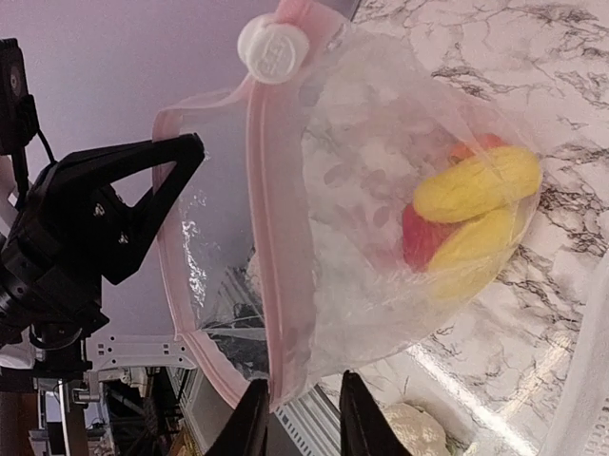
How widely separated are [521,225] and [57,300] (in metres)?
0.370

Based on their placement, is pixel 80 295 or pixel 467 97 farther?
pixel 467 97

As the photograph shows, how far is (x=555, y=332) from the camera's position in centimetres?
24.6

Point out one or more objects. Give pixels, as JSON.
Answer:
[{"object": "white slider", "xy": [274, 46]}, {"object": "pinkish zipper strip", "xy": [281, 237]}]

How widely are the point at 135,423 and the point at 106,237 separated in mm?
3766

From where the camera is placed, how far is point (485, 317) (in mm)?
310

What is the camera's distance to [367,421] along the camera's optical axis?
0.066m

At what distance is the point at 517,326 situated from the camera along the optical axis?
28.0 centimetres

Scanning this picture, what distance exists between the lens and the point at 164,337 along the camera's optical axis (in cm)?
46.8

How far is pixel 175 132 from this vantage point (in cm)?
16.4

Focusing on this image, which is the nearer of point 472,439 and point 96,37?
point 472,439

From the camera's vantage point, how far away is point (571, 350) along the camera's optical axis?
0.228 meters

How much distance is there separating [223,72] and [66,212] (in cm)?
49.2

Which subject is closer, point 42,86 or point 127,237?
point 127,237

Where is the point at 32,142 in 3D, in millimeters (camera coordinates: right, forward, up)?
(-438, 412, 137)

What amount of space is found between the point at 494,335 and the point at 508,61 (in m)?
0.326

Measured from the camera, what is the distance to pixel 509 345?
0.282 m

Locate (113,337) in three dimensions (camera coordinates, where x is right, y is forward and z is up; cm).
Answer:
(-27.0, 41.4, -16.6)
